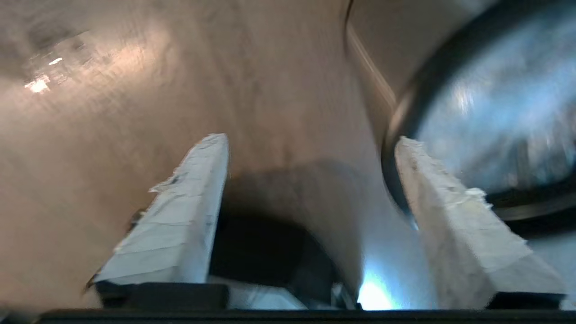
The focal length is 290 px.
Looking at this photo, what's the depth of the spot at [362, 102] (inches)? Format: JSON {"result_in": 20.9}
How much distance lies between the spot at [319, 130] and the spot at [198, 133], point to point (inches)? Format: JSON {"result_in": 9.9}
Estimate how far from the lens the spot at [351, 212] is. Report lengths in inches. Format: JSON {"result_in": 27.4}
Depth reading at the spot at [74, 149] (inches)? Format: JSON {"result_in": 26.2}
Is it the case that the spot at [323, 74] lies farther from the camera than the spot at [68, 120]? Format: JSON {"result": false}
